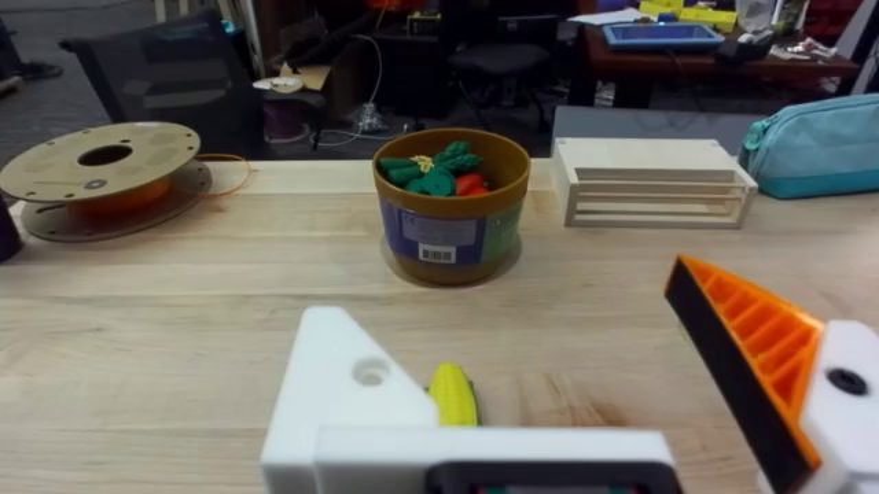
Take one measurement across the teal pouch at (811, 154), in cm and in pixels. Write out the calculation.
Actual size ≈ 10.2 cm
Edge pixels: (806, 104), (815, 195)
Size in the image = √((815 − 806)² + (195 − 104)²) = 91 px
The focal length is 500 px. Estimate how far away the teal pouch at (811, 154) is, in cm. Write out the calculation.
Distance = focal length × actual size / size in the image = 500 × 10.2 / 91 = 56.0 cm
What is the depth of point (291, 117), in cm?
298.1
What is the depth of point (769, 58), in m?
1.375
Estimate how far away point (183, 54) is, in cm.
139.2
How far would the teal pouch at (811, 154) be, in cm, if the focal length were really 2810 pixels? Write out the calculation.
Distance = focal length × actual size / size in the image = 2810 × 10.2 / 91 = 315.0 cm
